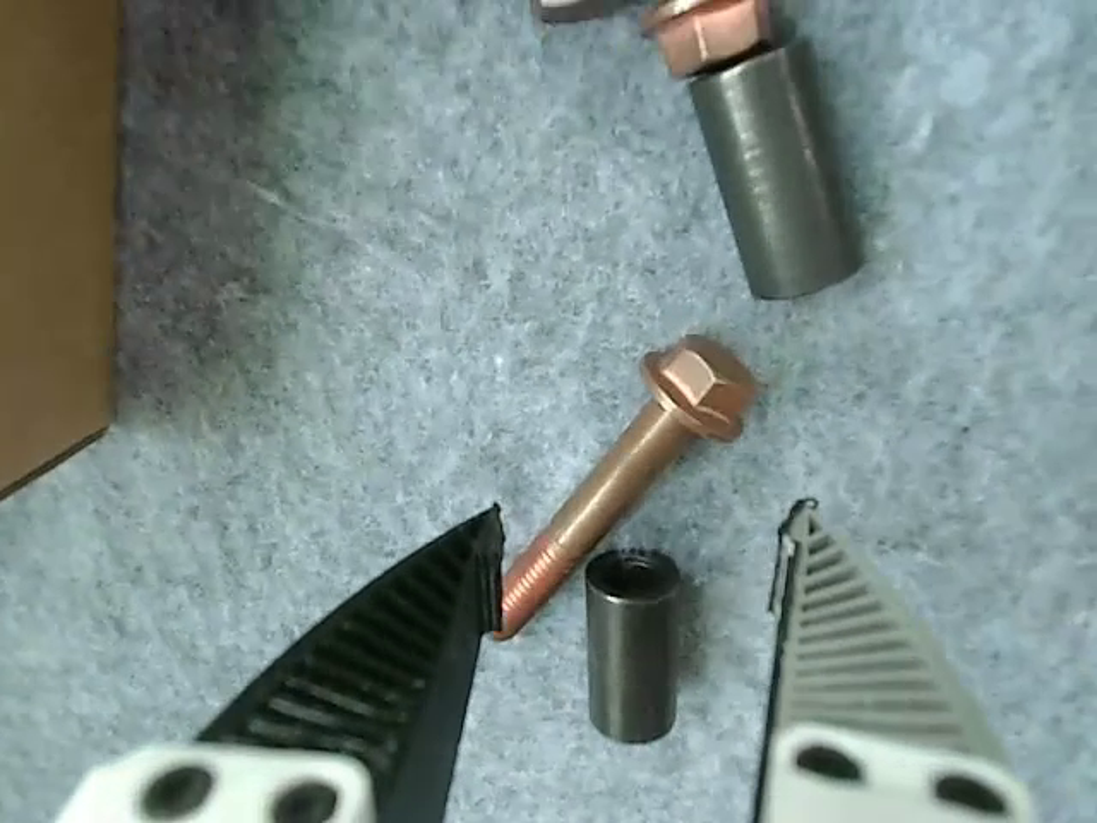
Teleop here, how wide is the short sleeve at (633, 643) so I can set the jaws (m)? ~0.017m
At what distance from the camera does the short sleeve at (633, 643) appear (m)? ~0.143m
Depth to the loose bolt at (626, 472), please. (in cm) ~13.8cm
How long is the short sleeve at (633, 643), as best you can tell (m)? ~0.038m
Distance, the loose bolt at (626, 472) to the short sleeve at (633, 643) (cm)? ~3.3cm
